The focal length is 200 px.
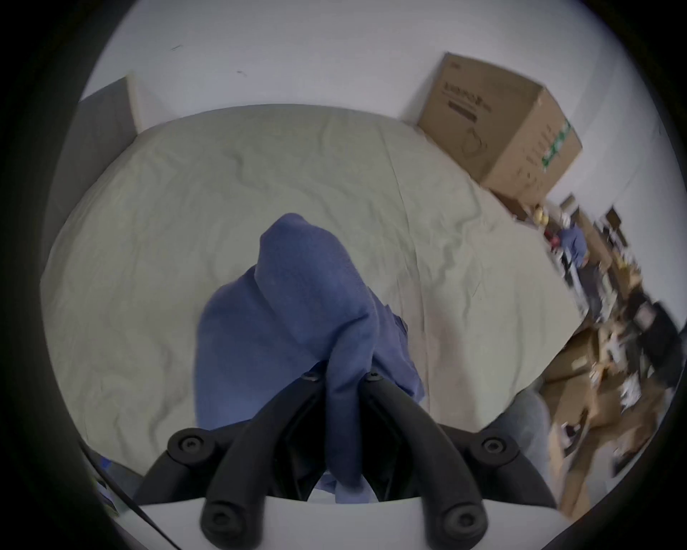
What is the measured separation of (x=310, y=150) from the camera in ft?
1.405

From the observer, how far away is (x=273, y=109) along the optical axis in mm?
578

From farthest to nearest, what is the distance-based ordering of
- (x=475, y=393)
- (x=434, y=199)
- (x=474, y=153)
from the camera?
(x=474, y=153) → (x=434, y=199) → (x=475, y=393)

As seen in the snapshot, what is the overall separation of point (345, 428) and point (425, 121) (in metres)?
1.216

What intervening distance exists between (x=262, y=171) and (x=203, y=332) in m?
0.318

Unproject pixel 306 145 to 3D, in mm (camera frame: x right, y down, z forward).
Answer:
(-96, -330, 440)

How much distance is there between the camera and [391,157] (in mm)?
506

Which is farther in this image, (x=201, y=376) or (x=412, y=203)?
(x=412, y=203)

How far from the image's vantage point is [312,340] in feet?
0.388

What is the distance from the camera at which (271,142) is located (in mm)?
422

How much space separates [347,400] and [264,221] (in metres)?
0.279

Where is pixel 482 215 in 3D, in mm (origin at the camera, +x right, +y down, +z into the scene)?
(395, -171, 475)

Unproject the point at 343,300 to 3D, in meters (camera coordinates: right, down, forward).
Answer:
(0.000, 0.014, 0.111)

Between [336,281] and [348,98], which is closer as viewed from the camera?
[336,281]

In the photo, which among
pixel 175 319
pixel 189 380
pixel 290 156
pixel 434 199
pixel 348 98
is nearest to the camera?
pixel 189 380

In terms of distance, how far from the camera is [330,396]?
0.265ft

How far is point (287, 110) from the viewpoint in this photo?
0.583m

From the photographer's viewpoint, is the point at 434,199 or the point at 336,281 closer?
the point at 336,281

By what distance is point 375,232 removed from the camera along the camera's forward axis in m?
0.325

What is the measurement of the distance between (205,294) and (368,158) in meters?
0.470

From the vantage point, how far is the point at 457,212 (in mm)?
435

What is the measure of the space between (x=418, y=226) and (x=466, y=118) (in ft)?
2.270

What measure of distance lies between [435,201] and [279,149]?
0.389m
